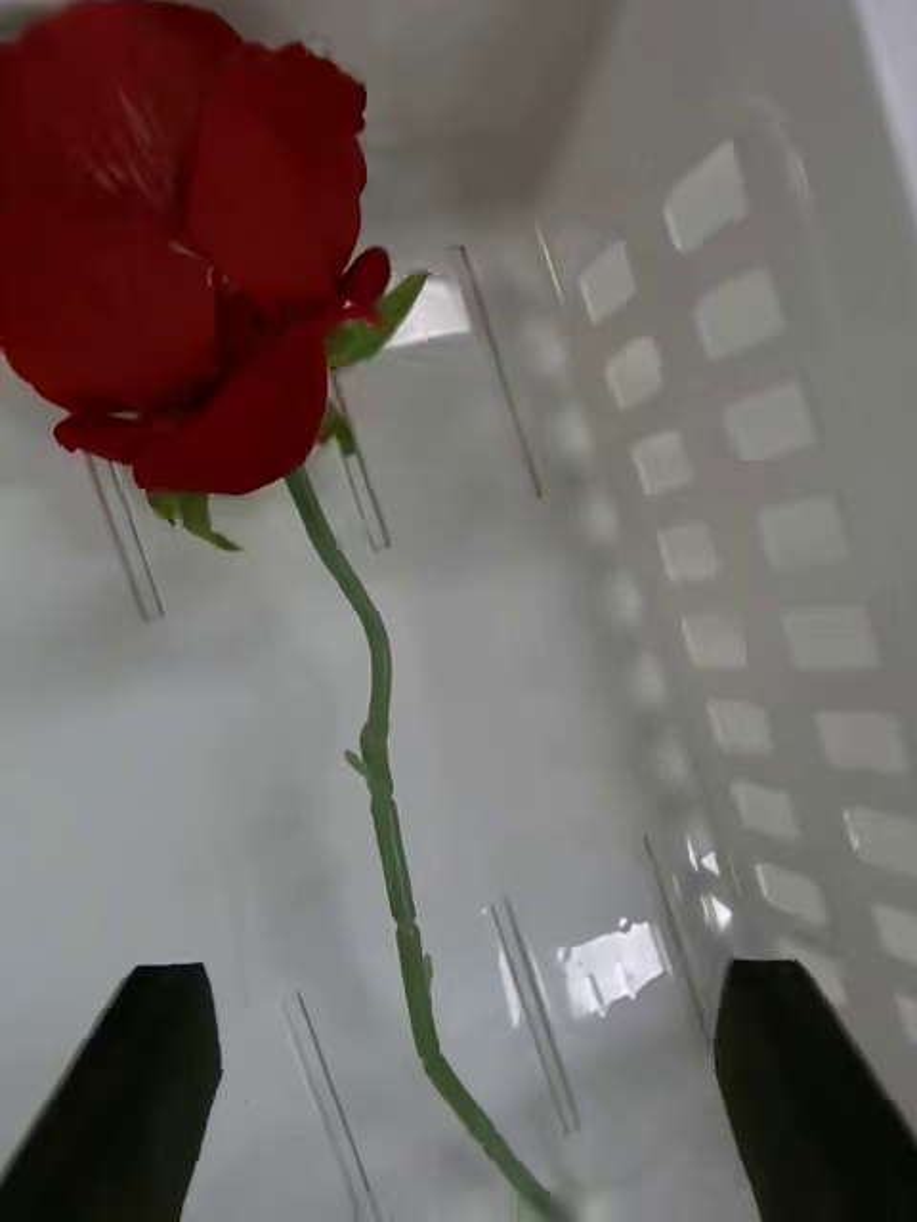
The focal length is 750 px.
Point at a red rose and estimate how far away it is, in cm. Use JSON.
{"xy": [180, 247], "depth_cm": 12.4}
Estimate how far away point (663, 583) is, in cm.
21.3
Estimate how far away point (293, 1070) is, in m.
0.195
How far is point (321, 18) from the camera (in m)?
0.148
